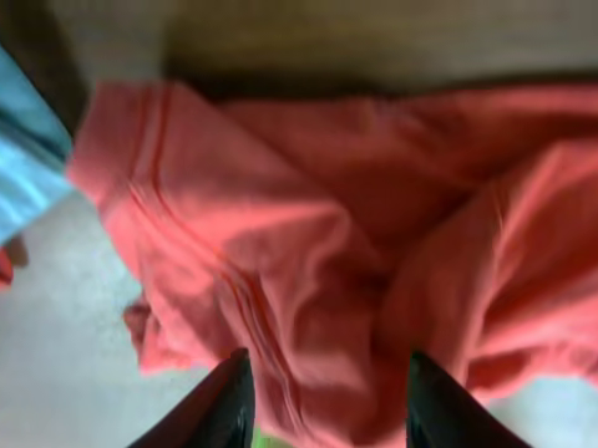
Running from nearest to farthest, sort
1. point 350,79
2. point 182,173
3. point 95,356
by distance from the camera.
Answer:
point 182,173 < point 350,79 < point 95,356

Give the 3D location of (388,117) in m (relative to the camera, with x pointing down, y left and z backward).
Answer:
(-0.041, -0.035, -0.155)

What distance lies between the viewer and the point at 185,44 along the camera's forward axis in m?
0.160

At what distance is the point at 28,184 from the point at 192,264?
8.1 cm

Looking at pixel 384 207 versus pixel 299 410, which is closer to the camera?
pixel 299 410

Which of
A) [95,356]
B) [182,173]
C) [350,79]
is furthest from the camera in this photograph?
[95,356]

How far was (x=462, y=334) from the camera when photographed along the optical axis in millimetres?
131

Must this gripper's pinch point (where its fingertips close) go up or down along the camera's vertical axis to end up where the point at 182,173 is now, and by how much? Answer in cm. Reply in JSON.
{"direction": "up", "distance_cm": 5.0}

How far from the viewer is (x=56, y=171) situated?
175 millimetres

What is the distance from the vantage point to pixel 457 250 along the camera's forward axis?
140mm

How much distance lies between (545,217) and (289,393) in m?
0.118

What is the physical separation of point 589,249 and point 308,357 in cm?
11.7

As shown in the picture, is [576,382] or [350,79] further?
[576,382]

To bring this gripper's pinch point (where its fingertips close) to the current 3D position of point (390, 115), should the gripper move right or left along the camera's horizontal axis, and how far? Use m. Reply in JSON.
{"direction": "right", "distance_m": 0.029}

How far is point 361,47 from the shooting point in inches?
6.02

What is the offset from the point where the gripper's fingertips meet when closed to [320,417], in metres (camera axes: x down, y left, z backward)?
(0.032, -0.001, -0.042)

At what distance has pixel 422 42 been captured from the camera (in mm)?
149

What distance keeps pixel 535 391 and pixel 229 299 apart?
0.219 meters

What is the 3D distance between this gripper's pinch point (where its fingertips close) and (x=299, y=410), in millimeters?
55

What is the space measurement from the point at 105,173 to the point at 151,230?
0.91 inches

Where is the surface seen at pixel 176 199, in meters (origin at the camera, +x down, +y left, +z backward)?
(-0.008, 0.039, -0.135)

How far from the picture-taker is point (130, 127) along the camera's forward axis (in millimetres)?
135

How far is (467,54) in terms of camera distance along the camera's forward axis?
14.9 cm

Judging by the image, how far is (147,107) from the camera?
136 millimetres

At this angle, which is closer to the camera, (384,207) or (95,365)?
(384,207)

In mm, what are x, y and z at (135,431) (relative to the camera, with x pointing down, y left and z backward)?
(156, 122, -312)

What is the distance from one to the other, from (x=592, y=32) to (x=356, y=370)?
0.150 metres
